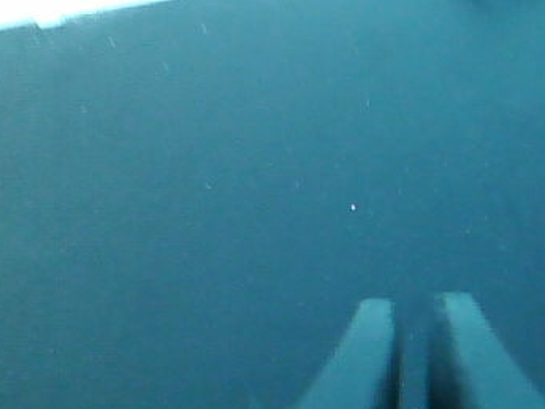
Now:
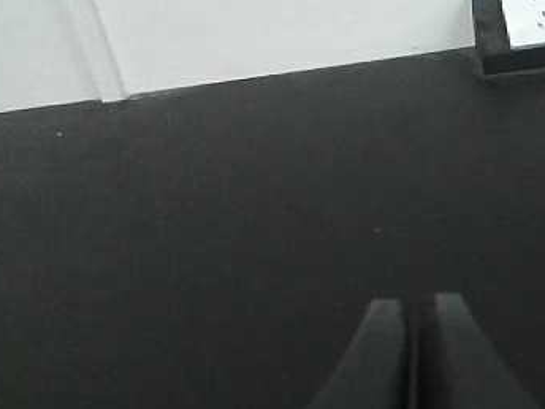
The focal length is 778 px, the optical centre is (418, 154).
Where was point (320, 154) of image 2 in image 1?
[285, 100]
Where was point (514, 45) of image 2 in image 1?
out of view
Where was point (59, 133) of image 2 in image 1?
out of view
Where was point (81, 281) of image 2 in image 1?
[25, 275]
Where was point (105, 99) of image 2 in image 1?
[42, 22]
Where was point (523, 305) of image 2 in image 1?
[516, 311]
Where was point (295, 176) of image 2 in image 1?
[258, 131]
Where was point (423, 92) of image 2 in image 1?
[400, 13]
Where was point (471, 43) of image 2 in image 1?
out of view
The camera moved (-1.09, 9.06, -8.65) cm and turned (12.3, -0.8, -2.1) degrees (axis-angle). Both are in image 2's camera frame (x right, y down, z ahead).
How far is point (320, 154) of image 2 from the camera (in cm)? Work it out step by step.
Match in image 1: (285, 100)
Lens distortion: small
Without the rotation = (285, 100) rotated by (-12.3, 0.8, 2.1) degrees = (294, 263)
Shift in y = 263 - 154 = 109 px
Pixels from centre = 263 - 154 = 109 px
Depth = (focal length × move down - pixels from centre × move ahead) / shift = (778 × 9.06 - 109 × (-8.65)) / 109 = (7048.68 - (-942.85)) / 109 = 7991.53 / 109 = 73.3 cm
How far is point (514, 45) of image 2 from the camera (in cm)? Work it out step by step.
Match in image 1: out of view, so can't triangulate
Depth ≈ 82.8 cm
